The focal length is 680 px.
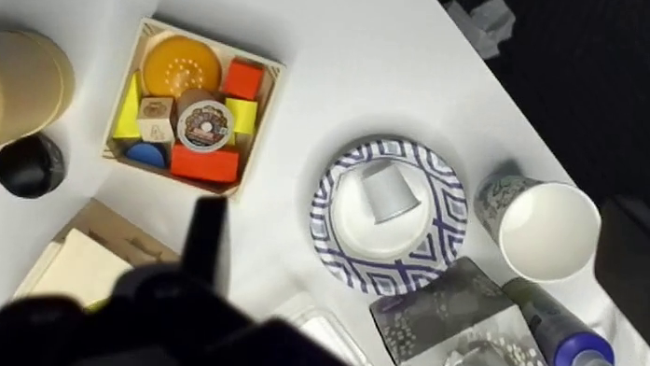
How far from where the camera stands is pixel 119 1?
0.613 metres

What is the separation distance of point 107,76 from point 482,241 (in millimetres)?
407

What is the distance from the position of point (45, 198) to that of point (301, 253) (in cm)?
25.6

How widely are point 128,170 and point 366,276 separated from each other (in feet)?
0.828

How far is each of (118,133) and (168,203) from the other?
0.280 ft

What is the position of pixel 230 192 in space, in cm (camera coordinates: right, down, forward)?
(-8.6, 0.9, 62.1)

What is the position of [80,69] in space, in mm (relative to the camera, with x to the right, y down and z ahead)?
(-228, -106, 621)

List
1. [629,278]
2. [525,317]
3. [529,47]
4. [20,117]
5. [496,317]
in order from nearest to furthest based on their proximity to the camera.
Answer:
[629,278] → [20,117] → [496,317] → [525,317] → [529,47]

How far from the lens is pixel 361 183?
686 mm

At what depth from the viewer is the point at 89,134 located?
63.6 centimetres

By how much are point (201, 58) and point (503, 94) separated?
0.982 feet

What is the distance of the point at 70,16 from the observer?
60.9 centimetres

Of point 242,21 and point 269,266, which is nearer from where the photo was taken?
point 242,21

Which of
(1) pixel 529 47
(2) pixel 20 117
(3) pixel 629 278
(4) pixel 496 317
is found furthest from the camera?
(1) pixel 529 47

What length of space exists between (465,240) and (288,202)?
0.610 feet

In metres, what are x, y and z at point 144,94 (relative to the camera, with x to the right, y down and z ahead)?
(-0.168, -0.082, 0.623)

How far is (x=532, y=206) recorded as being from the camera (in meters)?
0.628

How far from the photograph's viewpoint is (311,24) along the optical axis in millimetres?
644

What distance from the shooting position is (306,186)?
681mm

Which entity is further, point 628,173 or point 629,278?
point 628,173

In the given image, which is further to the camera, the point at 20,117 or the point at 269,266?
the point at 269,266

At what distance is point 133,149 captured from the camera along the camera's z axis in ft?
2.009

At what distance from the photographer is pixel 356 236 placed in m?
0.699
